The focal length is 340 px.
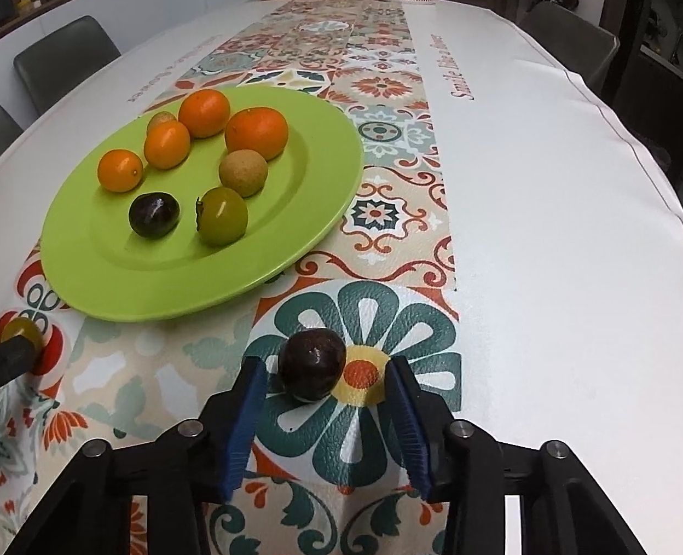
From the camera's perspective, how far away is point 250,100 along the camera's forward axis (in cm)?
24.0

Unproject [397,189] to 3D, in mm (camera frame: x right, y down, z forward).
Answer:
(34, -54, 201)

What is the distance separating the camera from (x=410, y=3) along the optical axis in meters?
0.669

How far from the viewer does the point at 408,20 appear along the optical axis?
50.4 centimetres

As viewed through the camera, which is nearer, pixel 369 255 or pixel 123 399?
pixel 123 399

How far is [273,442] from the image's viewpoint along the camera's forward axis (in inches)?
4.67

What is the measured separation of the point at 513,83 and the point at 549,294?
1.050ft

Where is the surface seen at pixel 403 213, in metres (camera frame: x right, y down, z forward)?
(0.036, -0.037, 0.189)

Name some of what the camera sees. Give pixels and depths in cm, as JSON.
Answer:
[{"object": "dark plum", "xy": [313, 363], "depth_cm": 11.7}]

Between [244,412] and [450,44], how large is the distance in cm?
55.3

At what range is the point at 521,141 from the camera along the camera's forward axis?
24.4cm

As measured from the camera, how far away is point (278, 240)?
0.153 metres

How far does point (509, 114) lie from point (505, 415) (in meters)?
0.282

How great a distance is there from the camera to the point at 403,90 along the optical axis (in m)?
0.287

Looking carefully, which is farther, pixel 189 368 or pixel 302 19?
pixel 302 19

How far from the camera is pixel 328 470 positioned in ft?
0.370

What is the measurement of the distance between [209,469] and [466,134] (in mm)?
274

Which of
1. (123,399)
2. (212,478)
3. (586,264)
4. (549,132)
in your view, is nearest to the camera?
(212,478)
